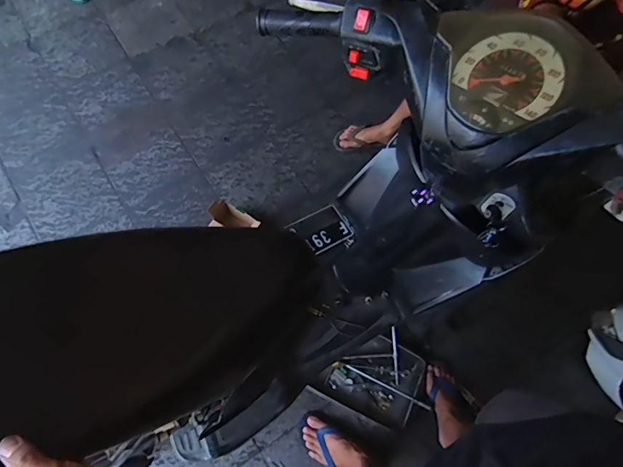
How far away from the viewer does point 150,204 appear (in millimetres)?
1366

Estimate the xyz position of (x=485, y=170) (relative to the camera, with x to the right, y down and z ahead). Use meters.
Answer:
(0.183, -0.067, 0.446)

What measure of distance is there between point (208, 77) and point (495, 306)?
4.366 feet

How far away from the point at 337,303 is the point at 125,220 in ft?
2.586

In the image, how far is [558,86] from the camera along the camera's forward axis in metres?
0.421

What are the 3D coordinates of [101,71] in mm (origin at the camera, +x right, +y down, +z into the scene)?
(-826, -638, 1524)

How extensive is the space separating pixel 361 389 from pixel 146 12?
1687 millimetres

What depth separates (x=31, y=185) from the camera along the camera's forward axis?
1328 millimetres

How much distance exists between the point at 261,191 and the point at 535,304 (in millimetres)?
979

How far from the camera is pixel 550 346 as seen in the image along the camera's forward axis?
1.338 meters

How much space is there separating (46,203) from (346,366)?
3.699 ft

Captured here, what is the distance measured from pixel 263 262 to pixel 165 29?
1.425m

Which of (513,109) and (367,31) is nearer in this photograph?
(513,109)

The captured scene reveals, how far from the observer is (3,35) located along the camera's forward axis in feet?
4.979

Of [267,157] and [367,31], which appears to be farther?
[267,157]

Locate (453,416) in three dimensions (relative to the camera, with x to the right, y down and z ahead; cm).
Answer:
(38.4, 50.0, 114.4)

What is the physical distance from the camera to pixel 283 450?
3.793 feet

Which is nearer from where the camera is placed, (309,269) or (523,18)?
(523,18)

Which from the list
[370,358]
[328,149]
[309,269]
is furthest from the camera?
[328,149]

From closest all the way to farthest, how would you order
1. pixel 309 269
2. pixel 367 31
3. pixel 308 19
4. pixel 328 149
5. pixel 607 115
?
pixel 607 115 → pixel 367 31 → pixel 308 19 → pixel 309 269 → pixel 328 149

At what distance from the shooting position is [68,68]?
150.7cm

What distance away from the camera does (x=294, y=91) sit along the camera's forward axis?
1.583m

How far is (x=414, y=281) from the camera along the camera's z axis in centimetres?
93.4
